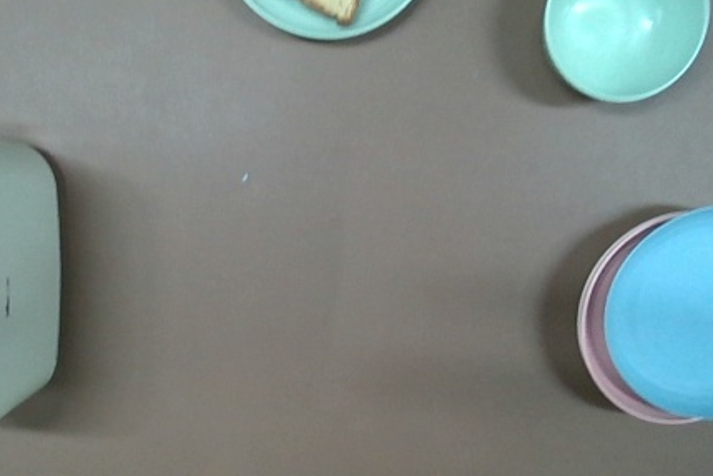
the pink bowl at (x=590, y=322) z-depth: 24 inches
